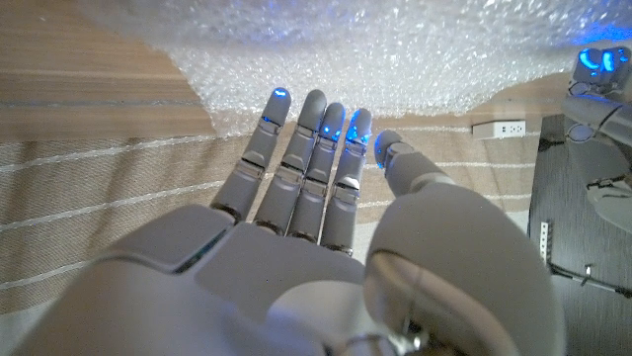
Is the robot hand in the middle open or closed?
The hand is open, with its fingers stretched out.

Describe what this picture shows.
A grey robot hand with blue light on some of its fingertips reaches over a striped beige cloth towards a sheet of clear bubble wrap, with part of another robot hand at the right.

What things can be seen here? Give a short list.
Robot hands, bubble wrap, striped beige cloth, wooden surface, white power outlet

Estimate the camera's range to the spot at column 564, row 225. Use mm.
1500 millimetres

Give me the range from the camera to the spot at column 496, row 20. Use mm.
149 millimetres

